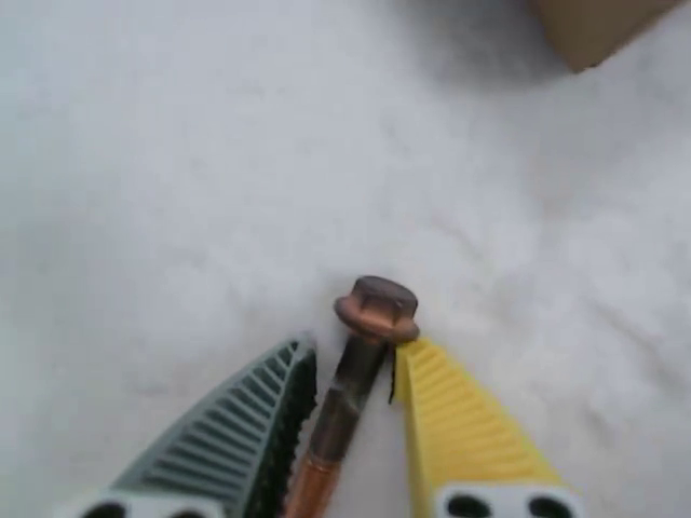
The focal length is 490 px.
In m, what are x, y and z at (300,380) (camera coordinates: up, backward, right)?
(-0.028, -0.111, -0.010)

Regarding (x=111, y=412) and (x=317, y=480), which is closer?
(x=317, y=480)

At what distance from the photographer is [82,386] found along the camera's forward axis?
0.13m

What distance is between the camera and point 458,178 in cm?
11.6

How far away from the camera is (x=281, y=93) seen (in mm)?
119

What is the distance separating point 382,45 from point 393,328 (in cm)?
6.6

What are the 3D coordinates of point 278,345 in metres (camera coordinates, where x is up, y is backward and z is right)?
(-0.022, -0.121, -0.017)

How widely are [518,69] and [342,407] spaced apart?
87mm

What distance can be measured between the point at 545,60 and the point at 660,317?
6.5cm

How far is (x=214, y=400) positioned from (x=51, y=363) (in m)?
0.06

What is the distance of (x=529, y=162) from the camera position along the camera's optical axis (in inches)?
4.47

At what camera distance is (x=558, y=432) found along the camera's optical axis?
4.65 inches

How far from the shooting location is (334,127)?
4.65 inches

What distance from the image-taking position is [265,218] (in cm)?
12.2

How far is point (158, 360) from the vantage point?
128mm

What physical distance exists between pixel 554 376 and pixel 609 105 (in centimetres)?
6.4

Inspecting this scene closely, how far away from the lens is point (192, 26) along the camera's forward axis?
120 mm

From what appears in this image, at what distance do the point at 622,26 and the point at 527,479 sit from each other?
8.2 centimetres

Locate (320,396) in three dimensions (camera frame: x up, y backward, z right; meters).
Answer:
(-0.034, -0.120, -0.007)
